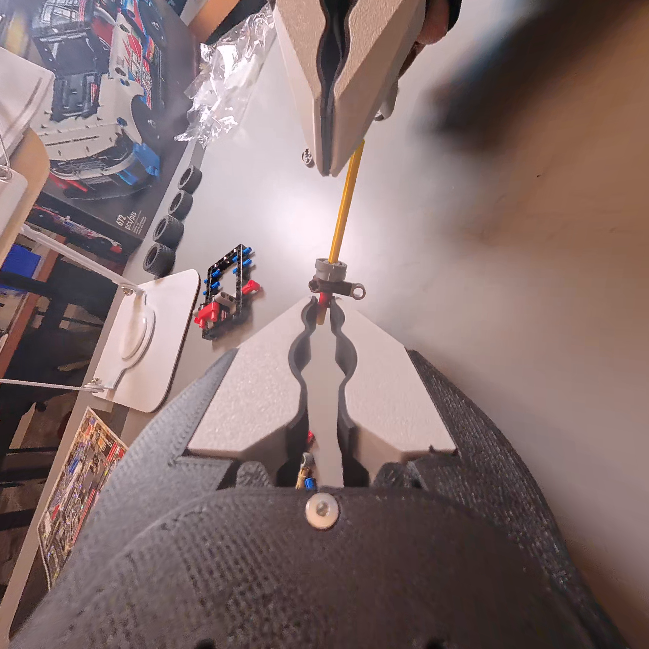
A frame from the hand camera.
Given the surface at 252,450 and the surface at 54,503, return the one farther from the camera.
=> The surface at 54,503.
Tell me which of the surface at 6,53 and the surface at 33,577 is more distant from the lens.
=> The surface at 33,577.
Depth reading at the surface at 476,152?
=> 164 mm.
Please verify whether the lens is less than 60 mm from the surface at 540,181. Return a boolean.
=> False
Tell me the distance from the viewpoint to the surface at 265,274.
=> 249 mm.
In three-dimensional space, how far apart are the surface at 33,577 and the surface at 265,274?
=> 458 mm.
